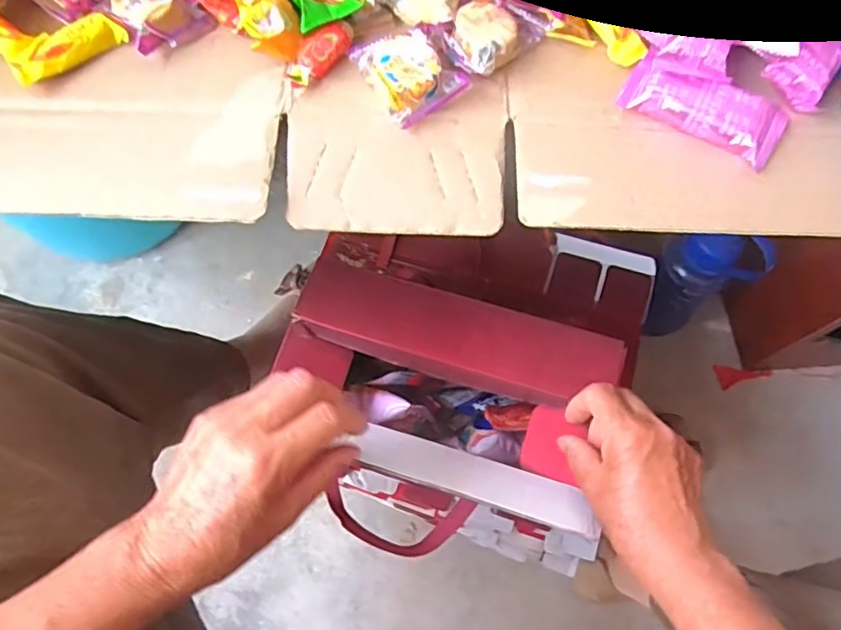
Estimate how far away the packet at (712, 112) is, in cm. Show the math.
Opposite edges: (629, 72), (779, 142)
True span ≈ 10.1 cm
Span in pixels = √((779 - 629)² + (142 - 72)²) = 166 px
Focal length ≈ 590 px
Depth = focal length · true span / span in pixels = 590 · 10.1 / 166 = 35.9 cm
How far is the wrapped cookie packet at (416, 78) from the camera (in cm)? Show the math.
Opposite edges: (381, 37), (434, 112)
True span ≈ 5.7 cm
Span in pixels = √((434 - 381)² + (112 - 37)²) = 92 px
Depth = focal length · true span / span in pixels = 590 · 5.7 / 92 = 36.6 cm
